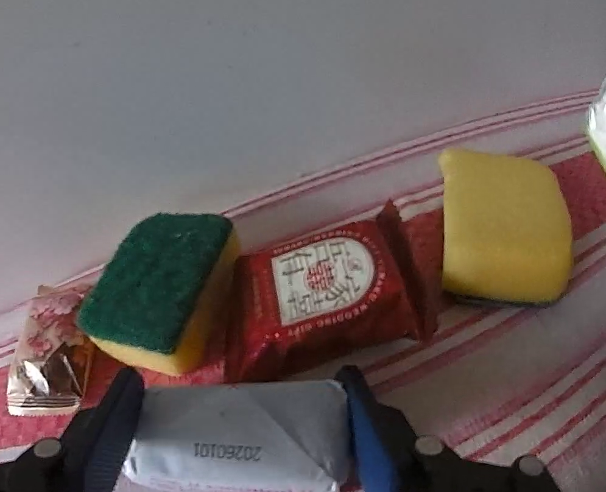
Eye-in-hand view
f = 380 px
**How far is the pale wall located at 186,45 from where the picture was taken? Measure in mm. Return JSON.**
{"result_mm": 152}

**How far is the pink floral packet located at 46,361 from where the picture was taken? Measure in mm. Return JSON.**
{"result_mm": 136}

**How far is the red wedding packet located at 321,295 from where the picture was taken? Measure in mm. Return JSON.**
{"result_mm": 123}

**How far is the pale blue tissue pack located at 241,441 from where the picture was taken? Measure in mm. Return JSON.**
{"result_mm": 93}

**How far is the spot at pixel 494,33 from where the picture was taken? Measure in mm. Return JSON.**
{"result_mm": 203}

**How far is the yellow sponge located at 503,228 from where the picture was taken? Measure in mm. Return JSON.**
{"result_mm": 123}

